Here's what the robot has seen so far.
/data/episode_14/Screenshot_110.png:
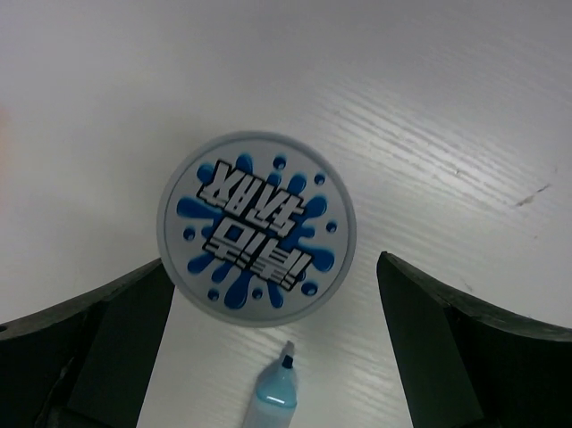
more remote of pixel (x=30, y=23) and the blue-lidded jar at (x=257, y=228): pixel (x=30, y=23)
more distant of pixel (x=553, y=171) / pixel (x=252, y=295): pixel (x=553, y=171)
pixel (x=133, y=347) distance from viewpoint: 11 centimeters
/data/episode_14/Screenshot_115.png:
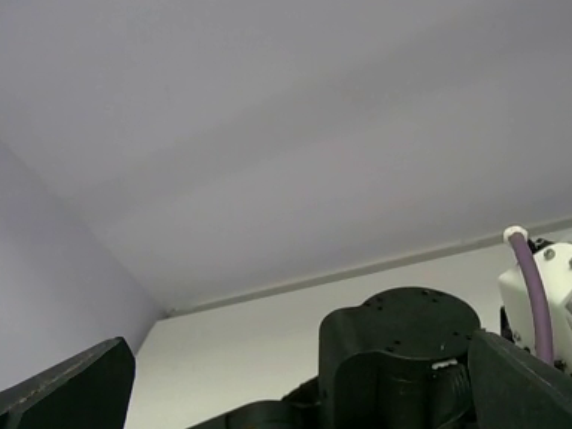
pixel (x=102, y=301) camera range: 106 centimeters
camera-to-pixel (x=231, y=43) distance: 75 centimeters
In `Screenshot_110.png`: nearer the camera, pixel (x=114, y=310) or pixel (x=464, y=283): pixel (x=114, y=310)
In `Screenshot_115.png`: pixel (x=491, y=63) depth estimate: 66 centimeters
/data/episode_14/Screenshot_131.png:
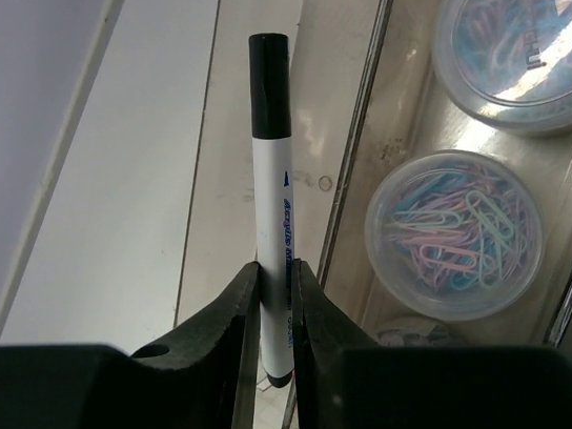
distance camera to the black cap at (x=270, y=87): 12 centimeters
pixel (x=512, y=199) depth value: 13 centimeters
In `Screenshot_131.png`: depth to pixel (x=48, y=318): 42 centimeters
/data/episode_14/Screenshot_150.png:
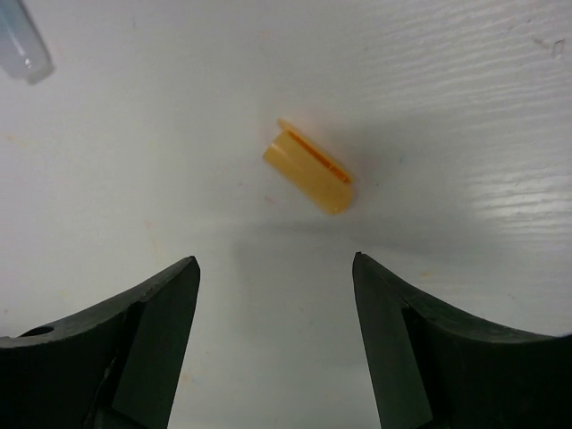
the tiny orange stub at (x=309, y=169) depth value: 15 centimeters
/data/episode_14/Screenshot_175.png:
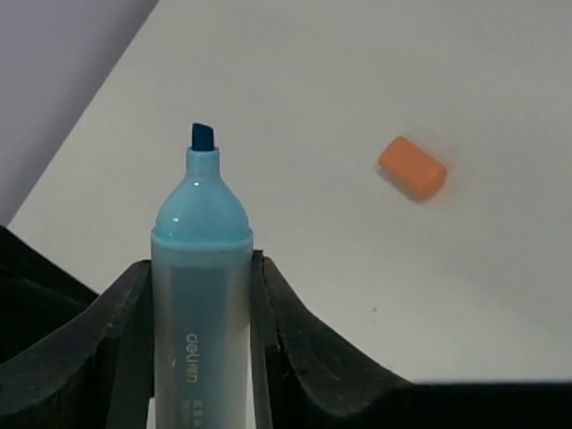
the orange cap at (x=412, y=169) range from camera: 37 centimeters
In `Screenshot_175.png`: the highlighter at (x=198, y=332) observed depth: 14 centimeters
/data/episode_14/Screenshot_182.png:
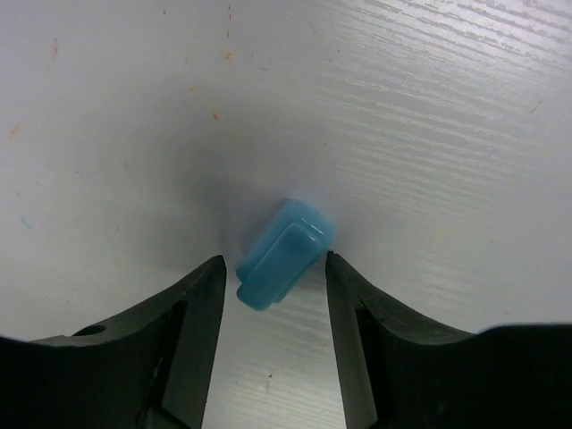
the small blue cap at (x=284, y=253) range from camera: 14 centimeters
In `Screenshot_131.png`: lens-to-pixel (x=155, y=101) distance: 30 centimeters
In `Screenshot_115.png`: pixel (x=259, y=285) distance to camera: 103 centimeters
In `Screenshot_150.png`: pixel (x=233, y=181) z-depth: 17 centimeters
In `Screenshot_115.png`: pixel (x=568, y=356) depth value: 27 centimeters
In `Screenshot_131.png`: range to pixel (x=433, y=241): 15 centimeters
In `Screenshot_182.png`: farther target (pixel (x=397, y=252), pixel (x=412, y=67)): pixel (x=397, y=252)
